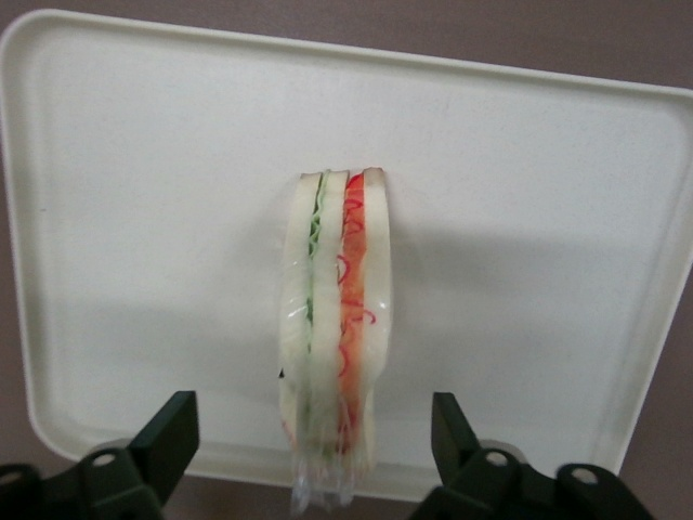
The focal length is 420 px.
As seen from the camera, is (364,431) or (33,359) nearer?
(364,431)

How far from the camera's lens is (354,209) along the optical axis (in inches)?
7.37

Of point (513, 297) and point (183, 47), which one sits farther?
point (513, 297)

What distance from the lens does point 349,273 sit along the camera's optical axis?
0.587ft

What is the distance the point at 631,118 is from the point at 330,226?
0.169 metres

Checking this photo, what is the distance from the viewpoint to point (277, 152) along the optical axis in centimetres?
22.8

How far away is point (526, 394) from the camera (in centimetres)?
26.1

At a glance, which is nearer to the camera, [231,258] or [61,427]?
[231,258]

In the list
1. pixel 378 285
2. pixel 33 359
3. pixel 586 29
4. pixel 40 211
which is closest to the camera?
pixel 378 285

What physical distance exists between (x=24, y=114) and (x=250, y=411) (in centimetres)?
21.4

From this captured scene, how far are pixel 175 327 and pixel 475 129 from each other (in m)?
0.209

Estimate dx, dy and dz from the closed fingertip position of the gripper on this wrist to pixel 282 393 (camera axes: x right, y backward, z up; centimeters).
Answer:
(-1.8, -2.5, -0.5)

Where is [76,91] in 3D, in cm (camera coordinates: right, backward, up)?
(-14.6, -22.3, 9.3)

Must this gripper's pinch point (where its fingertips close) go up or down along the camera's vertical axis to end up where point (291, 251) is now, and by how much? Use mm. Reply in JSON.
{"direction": "up", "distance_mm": 58}

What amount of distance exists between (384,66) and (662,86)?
0.140 metres

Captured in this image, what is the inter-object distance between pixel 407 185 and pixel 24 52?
212mm

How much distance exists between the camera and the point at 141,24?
21.2 centimetres

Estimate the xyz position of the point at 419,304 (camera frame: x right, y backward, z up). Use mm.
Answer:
(41, -248, -23)

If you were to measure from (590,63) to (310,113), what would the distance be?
0.145 meters

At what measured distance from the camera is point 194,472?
0.924ft

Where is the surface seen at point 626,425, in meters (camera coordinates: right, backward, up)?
(0.174, -0.263, -0.100)

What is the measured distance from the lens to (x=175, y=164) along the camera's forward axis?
9.11 inches

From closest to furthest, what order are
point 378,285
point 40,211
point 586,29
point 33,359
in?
point 378,285 → point 586,29 → point 40,211 → point 33,359

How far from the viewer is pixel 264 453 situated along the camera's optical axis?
280mm

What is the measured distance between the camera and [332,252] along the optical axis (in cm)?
18.1

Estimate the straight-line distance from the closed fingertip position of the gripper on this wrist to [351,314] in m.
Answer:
0.037

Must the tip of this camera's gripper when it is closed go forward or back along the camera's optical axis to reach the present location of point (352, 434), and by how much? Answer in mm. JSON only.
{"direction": "forward", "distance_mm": 24}
